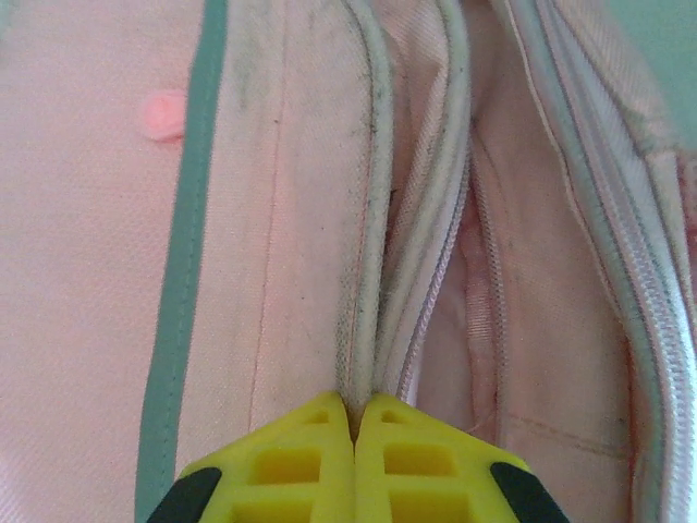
The nearer to the camera, of point 664,320 and point 473,280, is point 664,320.
Comparing point 119,269 with point 558,445, the nearer to the camera is point 558,445.
The distance from the camera to point 672,423 is 8.5 centimeters.
Measured in 3D, the distance from point 439,15 to point 672,423 is 10.2 centimeters.
The z-distance from the camera to point 453,394 is 11.7 centimeters.
From where the picture was taken, point 439,15 is about 10.0 centimeters away.
The segment joining point 664,320 and point 453,394 has a length of 5.3 centimeters.
